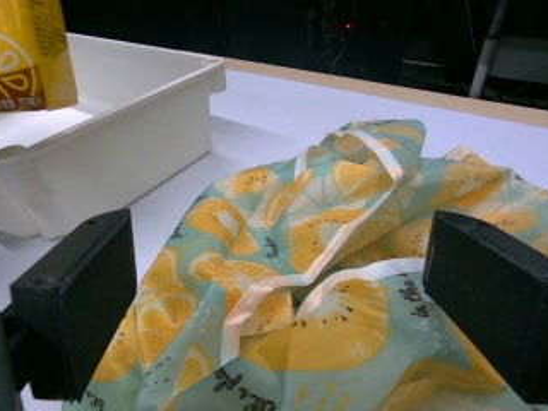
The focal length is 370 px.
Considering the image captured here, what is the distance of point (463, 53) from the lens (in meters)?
1.797

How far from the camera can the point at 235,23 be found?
157.5cm

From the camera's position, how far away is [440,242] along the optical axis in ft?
0.302

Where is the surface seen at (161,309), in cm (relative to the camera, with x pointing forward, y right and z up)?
(15.3, -4.7, -4.3)

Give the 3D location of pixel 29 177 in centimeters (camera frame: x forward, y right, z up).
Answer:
(20.8, -14.4, 1.7)

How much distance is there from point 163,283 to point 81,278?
0.305 ft

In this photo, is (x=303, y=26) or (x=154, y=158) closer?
(x=154, y=158)

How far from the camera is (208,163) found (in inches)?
13.04

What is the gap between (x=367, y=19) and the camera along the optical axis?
1.846m

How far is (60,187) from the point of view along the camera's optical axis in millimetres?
227

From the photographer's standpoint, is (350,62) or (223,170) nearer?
(223,170)

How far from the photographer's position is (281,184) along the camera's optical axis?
23.1cm

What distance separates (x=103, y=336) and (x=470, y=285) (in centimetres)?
7.8

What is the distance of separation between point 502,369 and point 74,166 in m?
0.236

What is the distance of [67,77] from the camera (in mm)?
188

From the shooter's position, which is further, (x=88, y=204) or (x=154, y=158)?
(x=154, y=158)

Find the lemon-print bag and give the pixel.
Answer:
[312, 283]
